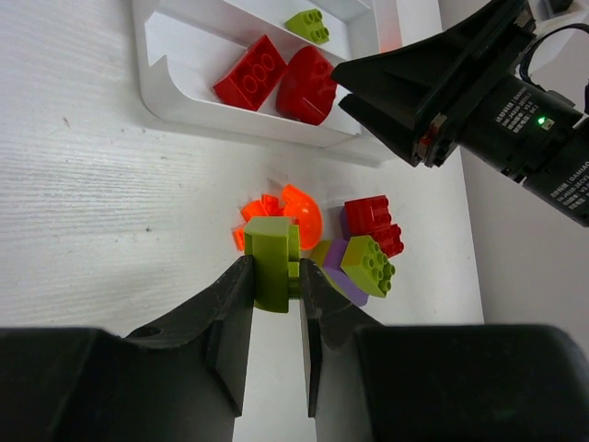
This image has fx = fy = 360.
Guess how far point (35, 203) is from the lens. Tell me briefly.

Around 0.180 metres.

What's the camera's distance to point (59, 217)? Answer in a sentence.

The depth is 0.187 metres.

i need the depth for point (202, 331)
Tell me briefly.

Maybe 0.073 metres.

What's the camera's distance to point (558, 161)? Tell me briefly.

0.225 metres from the camera.

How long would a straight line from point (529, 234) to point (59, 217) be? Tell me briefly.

Close to 0.727 metres.

